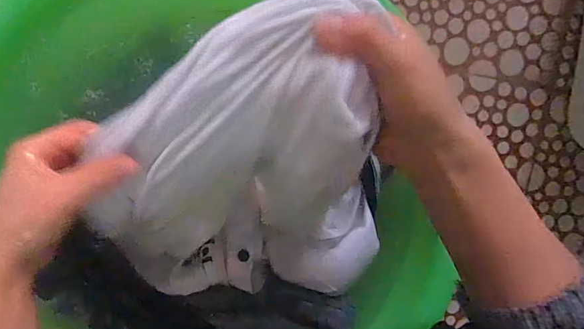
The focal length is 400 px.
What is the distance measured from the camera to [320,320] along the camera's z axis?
1.336 feet

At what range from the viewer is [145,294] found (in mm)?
391

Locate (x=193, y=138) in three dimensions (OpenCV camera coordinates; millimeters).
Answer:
(-66, -17, 260)

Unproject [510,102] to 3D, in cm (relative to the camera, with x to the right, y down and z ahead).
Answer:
(28.6, -7.9, 58.7)

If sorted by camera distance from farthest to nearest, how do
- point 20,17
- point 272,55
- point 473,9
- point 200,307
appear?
point 473,9, point 200,307, point 20,17, point 272,55

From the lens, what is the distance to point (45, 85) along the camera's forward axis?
35.9cm

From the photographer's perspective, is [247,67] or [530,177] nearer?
[247,67]

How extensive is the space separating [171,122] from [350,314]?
278mm

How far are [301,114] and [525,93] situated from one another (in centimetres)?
45.9

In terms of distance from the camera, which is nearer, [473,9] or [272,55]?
[272,55]

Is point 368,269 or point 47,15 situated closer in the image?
point 47,15

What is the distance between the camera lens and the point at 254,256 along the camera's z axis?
391mm

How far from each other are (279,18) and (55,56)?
0.237m

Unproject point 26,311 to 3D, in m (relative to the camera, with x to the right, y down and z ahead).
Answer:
(-0.179, 0.099, 0.243)

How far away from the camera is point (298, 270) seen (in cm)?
41.0

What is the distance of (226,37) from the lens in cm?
24.4

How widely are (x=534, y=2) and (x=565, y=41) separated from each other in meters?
0.067

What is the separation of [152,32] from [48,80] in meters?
0.108

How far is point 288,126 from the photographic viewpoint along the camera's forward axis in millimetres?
257

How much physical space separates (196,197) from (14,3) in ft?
0.752

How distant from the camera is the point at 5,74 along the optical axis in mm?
340

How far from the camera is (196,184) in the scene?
287 mm

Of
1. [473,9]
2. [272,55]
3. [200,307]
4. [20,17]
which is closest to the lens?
[272,55]
